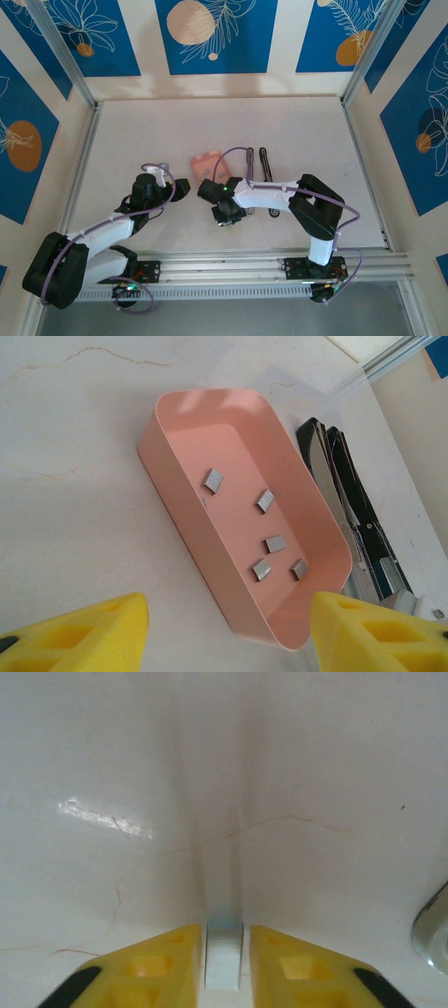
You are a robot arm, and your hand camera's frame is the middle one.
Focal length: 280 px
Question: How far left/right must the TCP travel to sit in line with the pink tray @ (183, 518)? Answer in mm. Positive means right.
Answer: -29

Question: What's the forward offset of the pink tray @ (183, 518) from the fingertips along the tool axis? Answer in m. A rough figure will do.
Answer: 0.09

